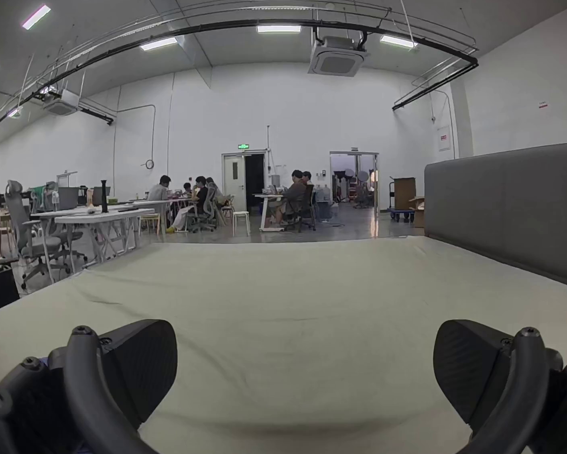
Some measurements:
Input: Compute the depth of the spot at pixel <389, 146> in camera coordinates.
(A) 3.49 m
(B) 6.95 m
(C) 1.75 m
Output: (B)
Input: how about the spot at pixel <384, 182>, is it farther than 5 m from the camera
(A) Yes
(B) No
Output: (A)
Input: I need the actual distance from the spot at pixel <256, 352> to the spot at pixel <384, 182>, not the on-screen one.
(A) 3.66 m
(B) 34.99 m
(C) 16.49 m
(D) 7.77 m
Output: (D)
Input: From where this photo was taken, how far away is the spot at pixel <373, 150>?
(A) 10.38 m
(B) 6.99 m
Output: (B)
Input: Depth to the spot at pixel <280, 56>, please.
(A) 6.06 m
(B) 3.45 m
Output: (A)
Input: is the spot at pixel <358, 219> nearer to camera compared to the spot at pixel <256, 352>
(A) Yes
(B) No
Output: (B)
